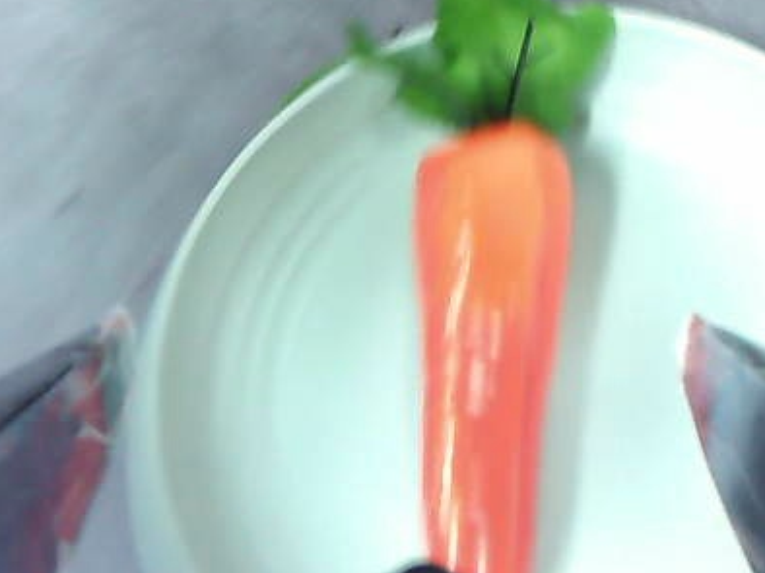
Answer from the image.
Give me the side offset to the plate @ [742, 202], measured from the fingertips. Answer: 8.5 centimeters to the right
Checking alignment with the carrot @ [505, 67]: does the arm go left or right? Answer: right
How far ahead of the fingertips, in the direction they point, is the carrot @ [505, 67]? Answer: roughly 9.7 centimeters
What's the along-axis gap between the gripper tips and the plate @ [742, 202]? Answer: roughly 9.1 centimeters
